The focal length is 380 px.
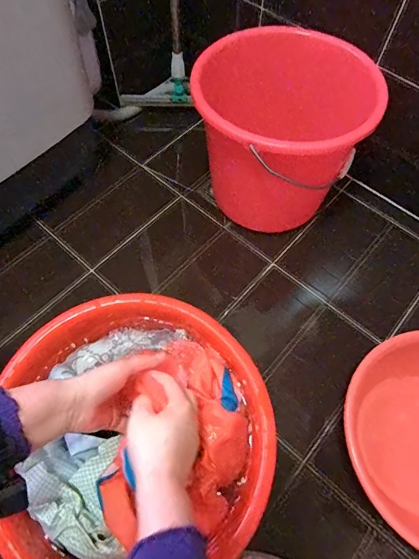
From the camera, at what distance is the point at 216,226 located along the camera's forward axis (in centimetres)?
94.3

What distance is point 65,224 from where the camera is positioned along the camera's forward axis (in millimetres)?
921

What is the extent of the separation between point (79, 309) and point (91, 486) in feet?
0.717

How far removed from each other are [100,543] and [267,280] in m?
0.593

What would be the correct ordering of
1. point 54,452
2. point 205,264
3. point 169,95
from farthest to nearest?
point 169,95
point 205,264
point 54,452

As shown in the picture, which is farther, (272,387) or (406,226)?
(406,226)

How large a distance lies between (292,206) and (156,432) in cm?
70.4

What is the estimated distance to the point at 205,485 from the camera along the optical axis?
0.466 m

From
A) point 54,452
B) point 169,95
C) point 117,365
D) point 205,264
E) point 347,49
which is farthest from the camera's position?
point 169,95

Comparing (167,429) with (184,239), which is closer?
(167,429)

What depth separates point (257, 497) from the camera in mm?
419

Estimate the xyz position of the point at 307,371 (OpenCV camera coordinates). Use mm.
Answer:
(208, 194, 801)

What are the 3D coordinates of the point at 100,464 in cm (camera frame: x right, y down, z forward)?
(-13.0, 22.1, 45.2)

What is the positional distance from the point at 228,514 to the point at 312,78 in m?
0.794

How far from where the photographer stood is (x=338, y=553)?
0.660 metres

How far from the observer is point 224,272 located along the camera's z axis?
2.999ft

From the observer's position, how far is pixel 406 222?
0.942 metres

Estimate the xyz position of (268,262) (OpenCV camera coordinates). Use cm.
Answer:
(14.0, -4.0, 89.7)

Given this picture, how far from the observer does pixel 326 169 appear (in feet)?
2.317

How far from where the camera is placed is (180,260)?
925 mm

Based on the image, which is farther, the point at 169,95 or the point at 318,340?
the point at 169,95

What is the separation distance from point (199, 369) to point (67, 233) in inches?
22.60

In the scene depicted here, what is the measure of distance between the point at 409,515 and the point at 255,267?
0.568 metres
